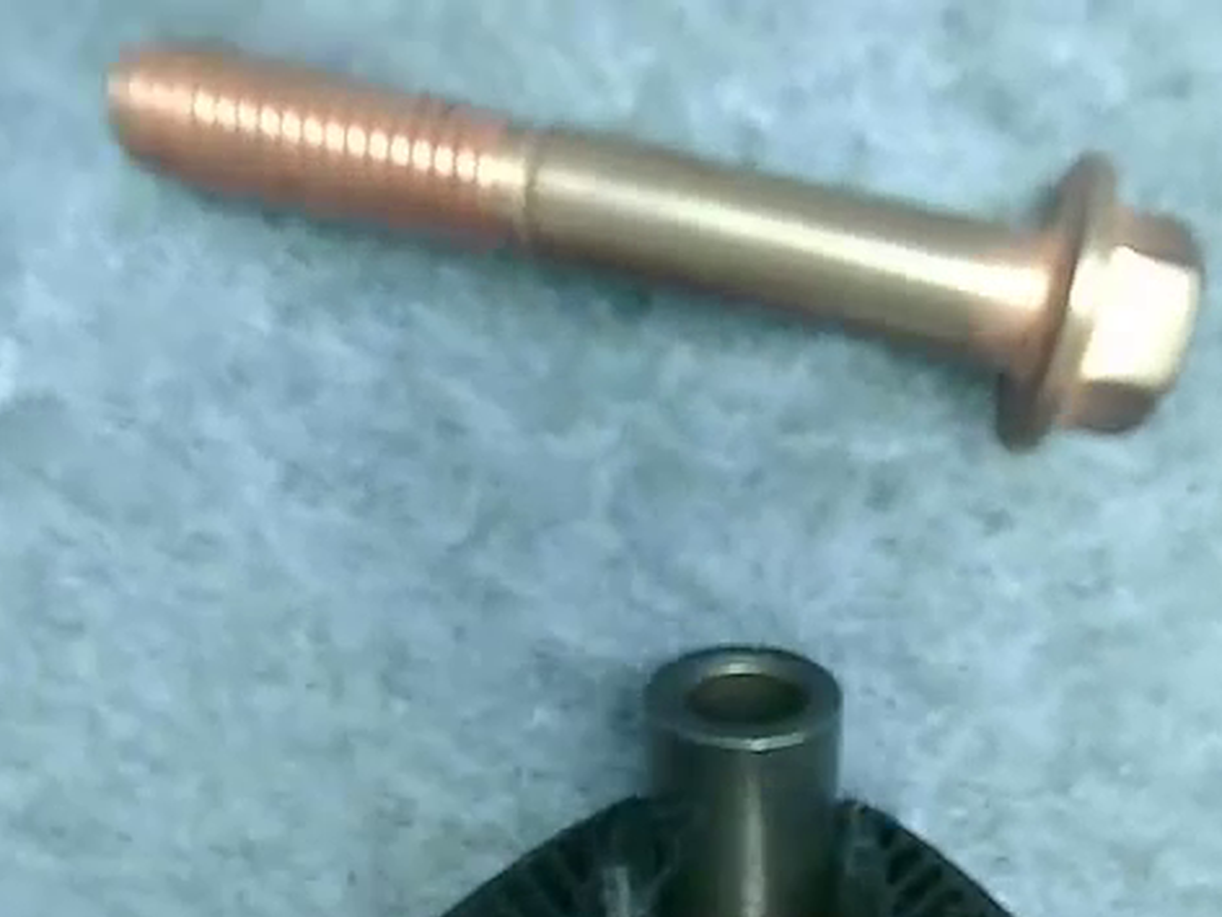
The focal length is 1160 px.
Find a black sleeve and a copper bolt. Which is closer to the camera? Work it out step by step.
Black sleeve: at (744, 832), depth ≈ 10.4 cm
Copper bolt: at (669, 221), depth ≈ 8.1 cm
Depths: 8.1 < 10.4
Closer to the camera: copper bolt
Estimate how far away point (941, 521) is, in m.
0.102
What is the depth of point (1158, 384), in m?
0.079
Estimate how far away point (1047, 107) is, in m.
0.083
